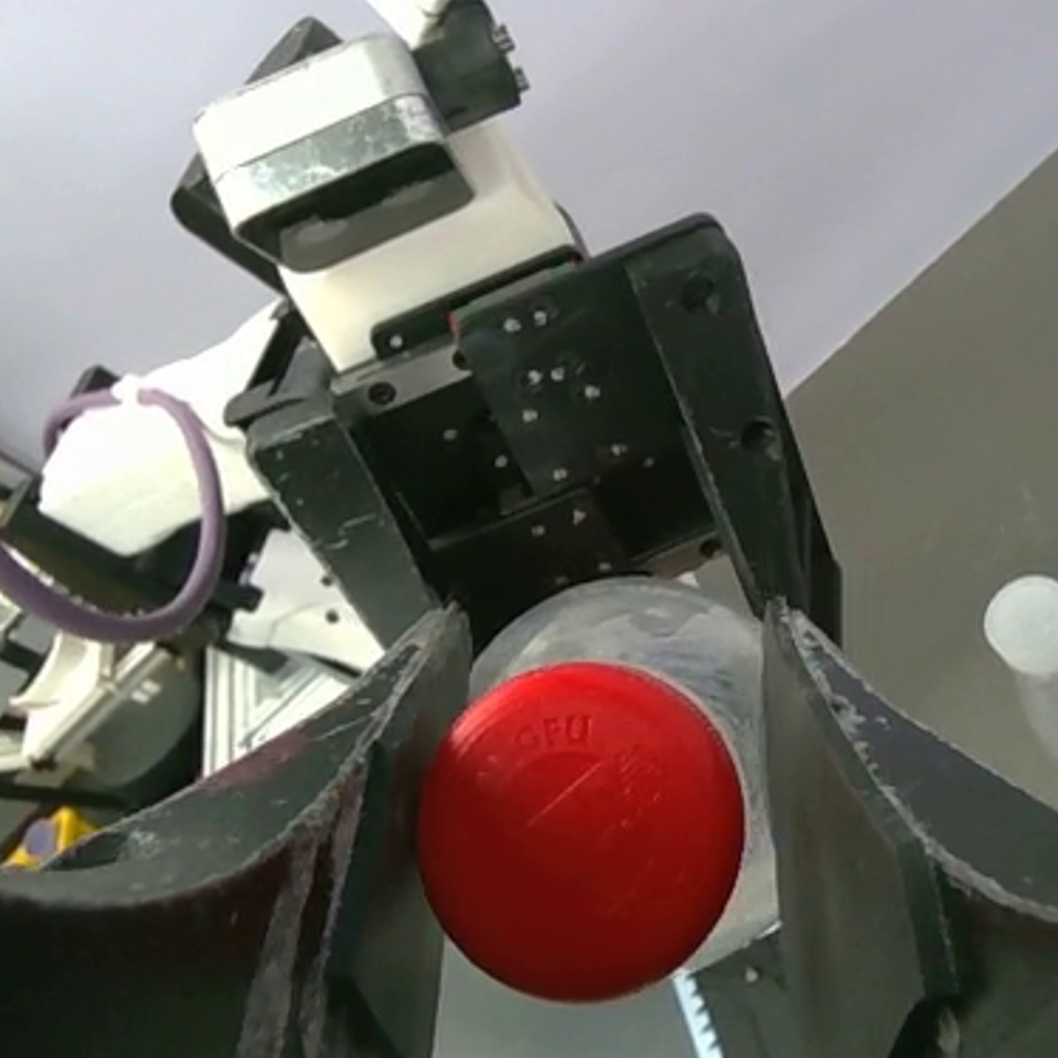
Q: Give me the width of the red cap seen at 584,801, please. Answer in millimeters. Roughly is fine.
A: About 32 mm
